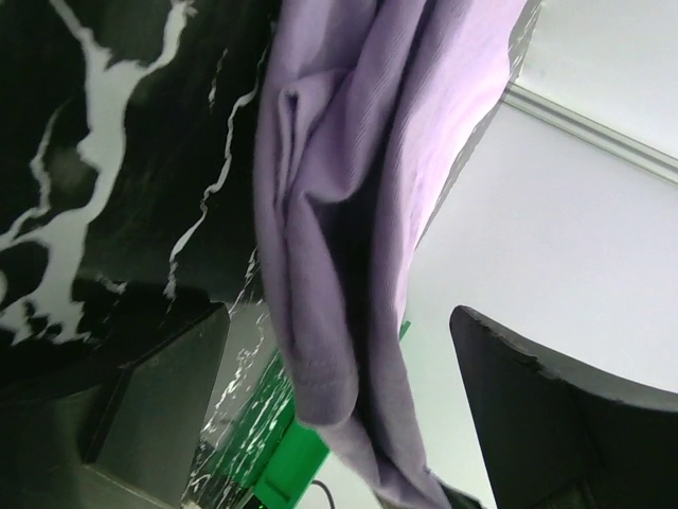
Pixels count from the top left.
The depth of the spot at (198, 65) is 8 centimetres.
The spot at (134, 415) and the spot at (198, 65) are 7 centimetres apart.
A straight line from the spot at (569, 199) to the spot at (173, 88) would be 79 centimetres long.
The picture puts the spot at (175, 49) at a depth of 8 centimetres.
In this photo, of the spot at (569, 199) and the spot at (134, 415), the one closer to the camera is the spot at (134, 415).
In this image, the depth of the spot at (607, 337) is roughly 74 centimetres.
The distance from the camera to the spot at (182, 489) is 11 centimetres.
